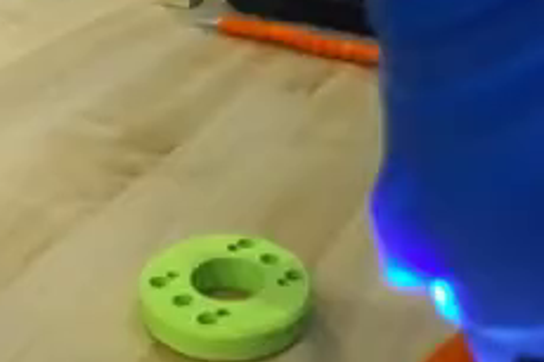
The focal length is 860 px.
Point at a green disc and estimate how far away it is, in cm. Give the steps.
Position in the image: (228, 292)
Edges: (140, 298), (311, 298)
Apparent size = 311 - 140 = 171 px
Real size ≈ 8.4 cm
Depth = focal length * real size / apparent size = 860 * 8.4 / 171 = 42.2 cm
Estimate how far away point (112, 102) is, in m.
0.637
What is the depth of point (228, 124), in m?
0.629
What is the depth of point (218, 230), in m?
0.513
